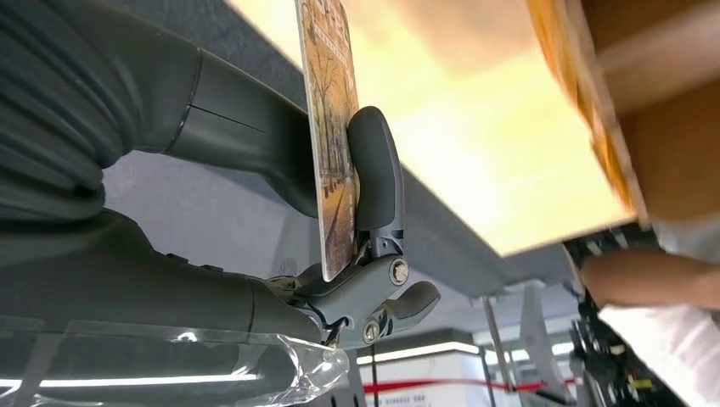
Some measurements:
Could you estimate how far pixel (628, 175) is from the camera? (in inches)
5.8 in.
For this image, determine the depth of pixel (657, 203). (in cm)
15.7 cm.
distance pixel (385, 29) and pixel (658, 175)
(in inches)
6.3 in.
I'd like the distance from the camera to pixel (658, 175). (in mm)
160 mm.
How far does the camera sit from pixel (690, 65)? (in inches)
6.2 in.
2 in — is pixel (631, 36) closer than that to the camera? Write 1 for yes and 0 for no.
0
